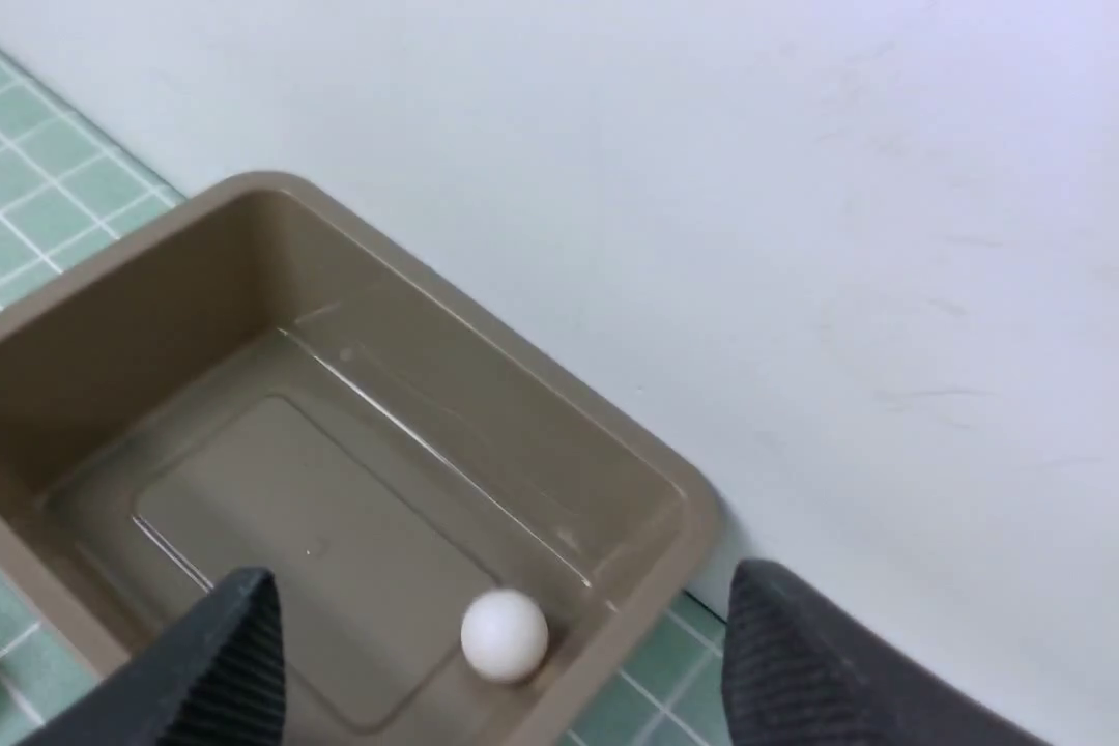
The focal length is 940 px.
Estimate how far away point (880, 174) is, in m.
0.270
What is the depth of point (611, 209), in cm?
35.4
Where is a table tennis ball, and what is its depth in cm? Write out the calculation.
Pixel: (504, 628)
Opposite edges: (505, 589), (505, 682)
Apparent size = 682 - 589 = 93 px
Physical size ~ 4.0 cm
Depth = focal length * physical size / apparent size = 940 * 4.0 / 93 = 40.4 cm
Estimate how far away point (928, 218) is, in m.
0.269
